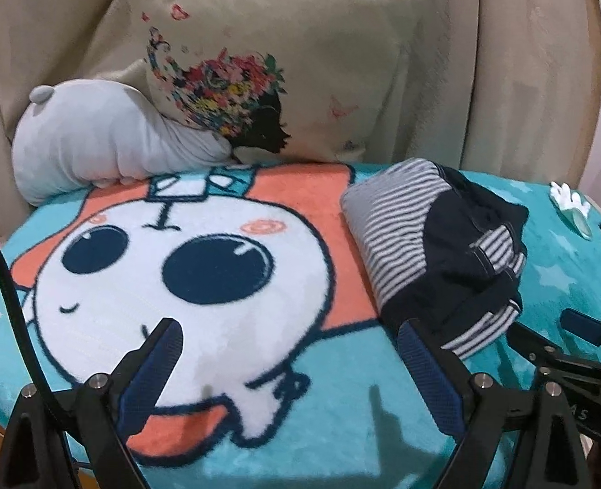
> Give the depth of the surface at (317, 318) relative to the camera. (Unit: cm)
19.4 cm
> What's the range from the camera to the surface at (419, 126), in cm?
37.4 cm
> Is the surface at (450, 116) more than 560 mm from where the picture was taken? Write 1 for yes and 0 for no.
0
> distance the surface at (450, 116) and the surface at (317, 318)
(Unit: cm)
35.3 cm
